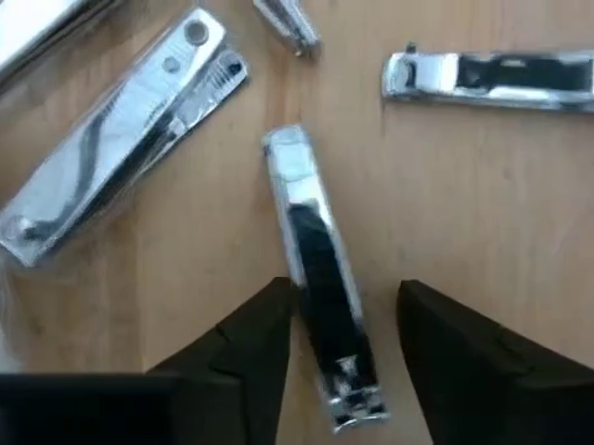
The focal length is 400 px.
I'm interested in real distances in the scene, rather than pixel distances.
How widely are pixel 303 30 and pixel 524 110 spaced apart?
57mm

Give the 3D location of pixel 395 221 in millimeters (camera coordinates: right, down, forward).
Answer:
(23, 0, 93)

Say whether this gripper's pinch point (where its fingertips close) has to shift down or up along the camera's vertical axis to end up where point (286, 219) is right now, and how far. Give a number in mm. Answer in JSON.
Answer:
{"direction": "up", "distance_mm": 20}

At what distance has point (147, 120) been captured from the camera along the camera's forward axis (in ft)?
0.28

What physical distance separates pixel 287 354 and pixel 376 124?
0.189 ft

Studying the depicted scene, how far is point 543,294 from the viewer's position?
98 mm

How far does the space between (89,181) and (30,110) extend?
0.077 ft

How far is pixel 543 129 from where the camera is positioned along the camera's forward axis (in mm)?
97

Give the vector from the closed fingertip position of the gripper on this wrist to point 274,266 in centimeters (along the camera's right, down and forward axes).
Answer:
(-1.8, -0.9, -1.5)

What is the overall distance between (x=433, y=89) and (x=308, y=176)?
0.113ft

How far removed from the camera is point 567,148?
9.7 cm

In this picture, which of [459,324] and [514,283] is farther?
[514,283]

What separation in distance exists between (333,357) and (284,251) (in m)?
0.03

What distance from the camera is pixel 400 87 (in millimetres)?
87

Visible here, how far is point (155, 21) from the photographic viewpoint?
0.306 feet

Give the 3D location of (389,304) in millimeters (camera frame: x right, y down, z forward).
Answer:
(22, 20, 95)

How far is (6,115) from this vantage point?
0.293 ft

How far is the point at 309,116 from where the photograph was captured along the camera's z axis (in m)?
0.09

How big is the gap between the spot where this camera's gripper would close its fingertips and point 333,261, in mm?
25

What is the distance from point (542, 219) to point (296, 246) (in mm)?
62

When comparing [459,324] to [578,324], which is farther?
[578,324]

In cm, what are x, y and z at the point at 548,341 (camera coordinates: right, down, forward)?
(6.4, 3.0, 9.9)

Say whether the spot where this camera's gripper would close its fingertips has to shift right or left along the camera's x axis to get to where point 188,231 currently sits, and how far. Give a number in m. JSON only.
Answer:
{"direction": "left", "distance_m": 0.037}

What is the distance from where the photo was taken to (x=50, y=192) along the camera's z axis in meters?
0.08
